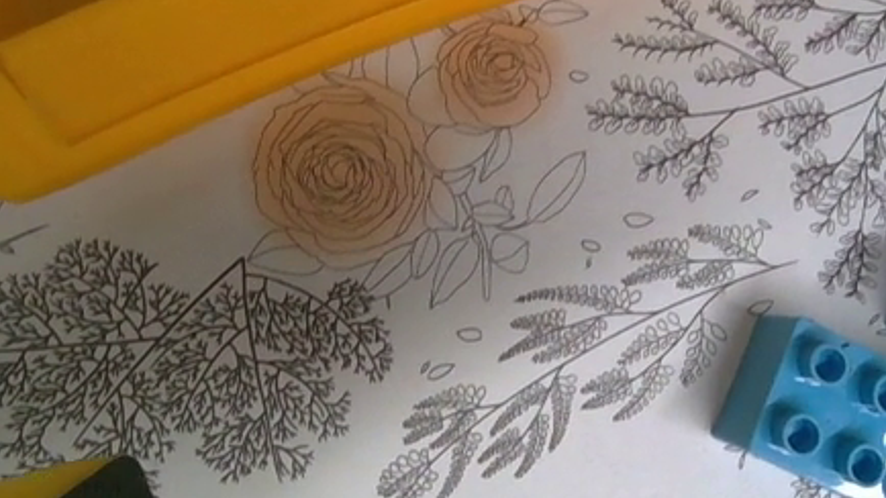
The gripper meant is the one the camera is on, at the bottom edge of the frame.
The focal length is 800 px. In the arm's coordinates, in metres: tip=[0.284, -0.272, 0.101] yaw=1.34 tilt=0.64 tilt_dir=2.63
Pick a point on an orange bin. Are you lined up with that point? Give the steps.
Orange bin: pixel (39, 35)
Spot straight below the gripper: (460, 415)
Error right in the image ≈ -0.074 m
Error up in the image ≈ 0.068 m
Image right, in the arm's axes = (cos(yaw), sin(yaw)) = (cos(1.34), sin(1.34)) = (0.229, 0.973)
Image up, in the arm's axes = (-sin(yaw), cos(yaw)) = (-0.973, 0.229)
Move = error right × image right + error up × image up = -0.074 × (0.229, 0.973) + 0.068 × (-0.973, 0.229) = (-0.083, -0.056) m
New position = tip + move = (0.284, -0.272) + (-0.083, -0.056) = (0.201, -0.328) m
Length of the move = √((-0.083)² + (-0.056)²) = 0.100 m
Lined up (within 0.02 m)? 0.100 ≥ 0.02, so no
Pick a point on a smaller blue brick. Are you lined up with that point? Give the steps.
Smaller blue brick: pixel (825, 409)
Spot straight below the gripper: (460, 415)
Error right in the image ≈ 0.077 m
Error up in the image ≈ 0.001 m
Image right, in the arm's axes = (cos(yaw), sin(yaw)) = (cos(1.34), sin(1.34)) = (0.229, 0.973)
Image up, in the arm's axes = (-sin(yaw), cos(yaw)) = (-0.973, 0.229)
Move = error right × image right + error up × image up = 0.077 × (0.229, 0.973) + 0.001 × (-0.973, 0.229) = (0.017, 0.075) m
New position = tip + move = (0.284, -0.272) + (0.017, 0.075) = (0.301, -0.197) m
Length of the move = √(0.017² + 0.075²) = 0.077 m
Lined up (within 0.02 m)? 0.077 ≥ 0.02, so no
